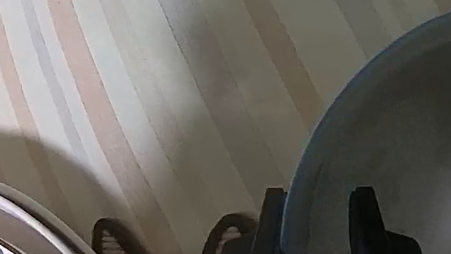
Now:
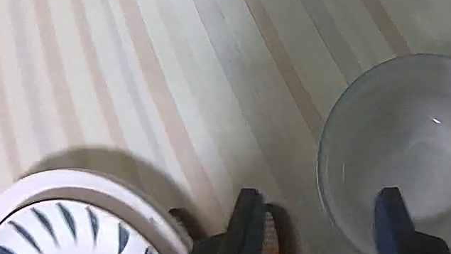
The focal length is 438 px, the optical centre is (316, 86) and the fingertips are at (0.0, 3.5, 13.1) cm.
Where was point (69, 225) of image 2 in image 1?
out of view
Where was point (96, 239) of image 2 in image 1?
out of view
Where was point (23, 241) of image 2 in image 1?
out of view
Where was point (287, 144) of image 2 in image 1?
[256, 120]
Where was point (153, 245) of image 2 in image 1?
out of view
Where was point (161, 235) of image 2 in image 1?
out of view
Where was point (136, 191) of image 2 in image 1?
[36, 206]
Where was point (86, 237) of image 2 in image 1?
out of view
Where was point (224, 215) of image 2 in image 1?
[169, 227]
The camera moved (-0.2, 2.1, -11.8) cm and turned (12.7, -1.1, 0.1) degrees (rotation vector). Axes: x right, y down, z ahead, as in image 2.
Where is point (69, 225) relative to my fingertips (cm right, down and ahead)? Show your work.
Same point in image 1: out of view, so can't triangulate
Estimated depth ≈ 26.1 cm
Right of the camera ≈ -17.4 cm
Down from the camera ≈ 9.7 cm
From the fingertips = (right, down, depth) - fingertips = (-17.4, 9.7, 26.1) - (0.0, 3.5, 13.1) = (-17.4, 6.2, 13.0) cm
Would closing now pinch that exact spot? no
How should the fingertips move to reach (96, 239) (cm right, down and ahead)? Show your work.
Same point in image 1: out of view, so can't triangulate
Estimated depth ≈ 26.2 cm
Right of the camera ≈ -15.2 cm
Down from the camera ≈ 10.6 cm
From the fingertips = (right, down, depth) - fingertips = (-15.2, 10.6, 26.2) - (0.0, 3.5, 13.1) = (-15.2, 7.1, 13.1) cm
Would closing now pinch that exact spot? no
